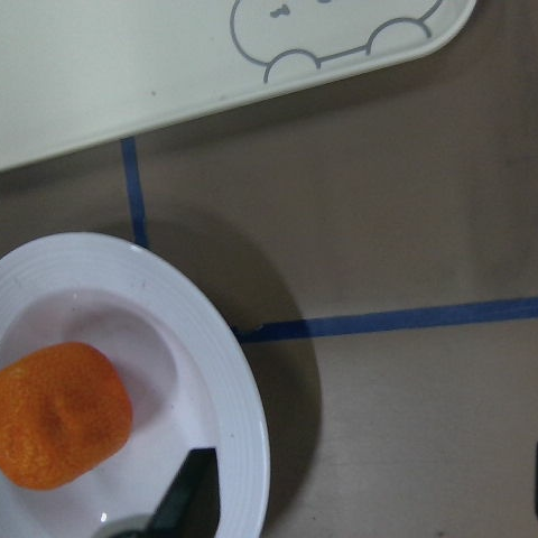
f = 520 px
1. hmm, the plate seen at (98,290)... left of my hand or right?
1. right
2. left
2.
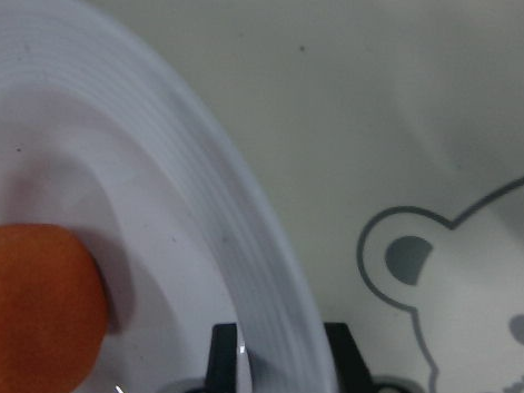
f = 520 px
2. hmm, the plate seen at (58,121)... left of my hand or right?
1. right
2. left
2.
